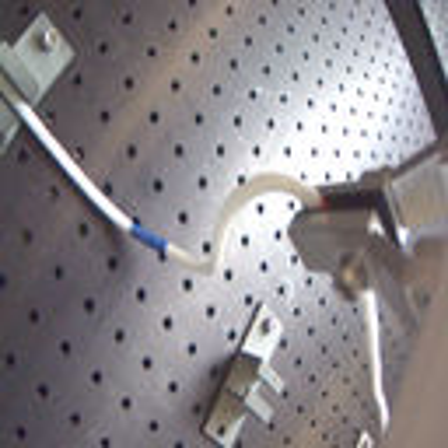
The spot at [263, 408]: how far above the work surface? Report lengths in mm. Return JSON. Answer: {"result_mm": 28}
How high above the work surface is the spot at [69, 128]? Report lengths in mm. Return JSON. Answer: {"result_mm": 0}
